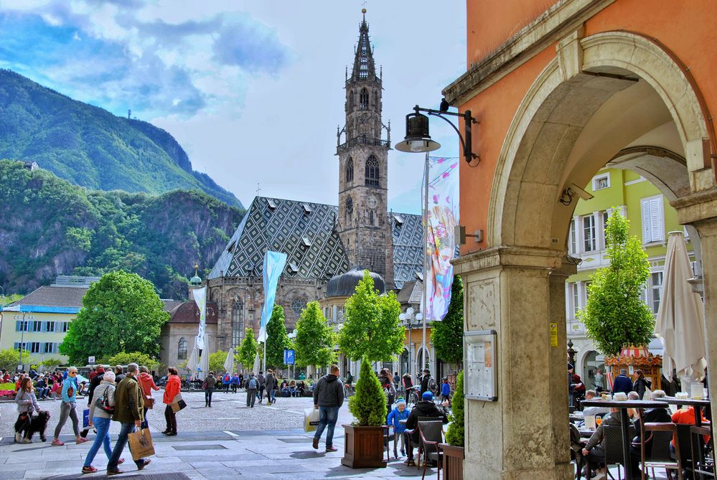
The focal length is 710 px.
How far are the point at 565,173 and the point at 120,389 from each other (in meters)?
6.81

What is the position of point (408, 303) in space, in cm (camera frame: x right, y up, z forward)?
(436, -555, 6206)

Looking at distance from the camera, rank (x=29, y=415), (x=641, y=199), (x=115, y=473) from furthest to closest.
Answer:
1. (x=641, y=199)
2. (x=29, y=415)
3. (x=115, y=473)

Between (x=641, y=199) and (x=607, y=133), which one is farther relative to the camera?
(x=641, y=199)

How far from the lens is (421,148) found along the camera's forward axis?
9.02m

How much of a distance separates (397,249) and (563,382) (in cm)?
7158

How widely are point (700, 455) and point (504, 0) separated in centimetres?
542

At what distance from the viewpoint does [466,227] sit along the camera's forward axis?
8.50 meters

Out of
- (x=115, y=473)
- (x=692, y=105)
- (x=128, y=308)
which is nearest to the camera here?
(x=692, y=105)

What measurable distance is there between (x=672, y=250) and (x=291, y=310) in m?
66.6

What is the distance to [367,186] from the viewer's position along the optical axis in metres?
76.1

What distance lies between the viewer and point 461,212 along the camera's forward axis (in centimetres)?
873

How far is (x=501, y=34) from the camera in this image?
8.13 m

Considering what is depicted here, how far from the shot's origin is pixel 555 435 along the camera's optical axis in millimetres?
7934

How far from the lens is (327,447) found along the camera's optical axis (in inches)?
522

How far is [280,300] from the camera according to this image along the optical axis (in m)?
74.3

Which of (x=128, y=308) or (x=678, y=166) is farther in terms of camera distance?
(x=128, y=308)

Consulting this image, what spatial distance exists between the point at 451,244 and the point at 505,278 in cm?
1101

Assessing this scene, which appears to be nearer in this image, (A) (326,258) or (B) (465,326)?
(B) (465,326)

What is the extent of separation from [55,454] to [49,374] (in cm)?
3852

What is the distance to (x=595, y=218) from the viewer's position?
2927 centimetres

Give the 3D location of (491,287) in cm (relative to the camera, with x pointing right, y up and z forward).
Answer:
(146, -52, 782)

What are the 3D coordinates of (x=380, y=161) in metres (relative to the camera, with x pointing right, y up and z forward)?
(2.33, 8.45, 77.19)
